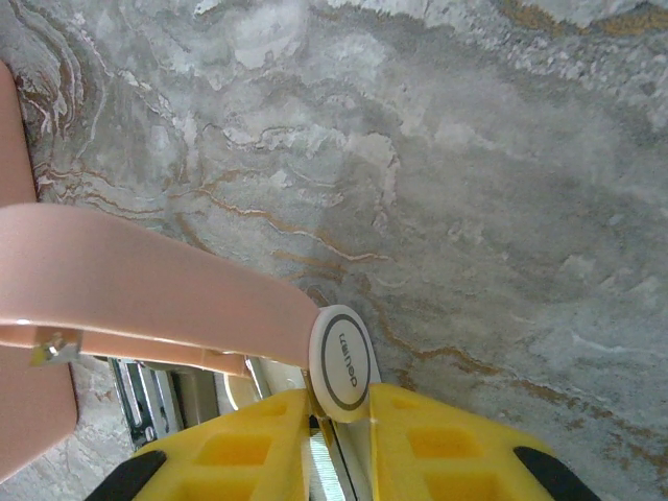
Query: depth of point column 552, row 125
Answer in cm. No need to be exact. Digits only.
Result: 8
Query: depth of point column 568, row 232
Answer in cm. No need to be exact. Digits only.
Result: 8
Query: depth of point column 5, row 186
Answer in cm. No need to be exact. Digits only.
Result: 15
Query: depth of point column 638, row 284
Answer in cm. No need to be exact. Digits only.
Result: 8
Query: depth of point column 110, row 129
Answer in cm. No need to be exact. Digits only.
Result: 14
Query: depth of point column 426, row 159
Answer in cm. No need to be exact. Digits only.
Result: 9
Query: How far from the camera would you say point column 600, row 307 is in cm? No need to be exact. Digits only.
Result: 8
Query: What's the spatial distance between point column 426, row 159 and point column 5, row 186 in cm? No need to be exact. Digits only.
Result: 16
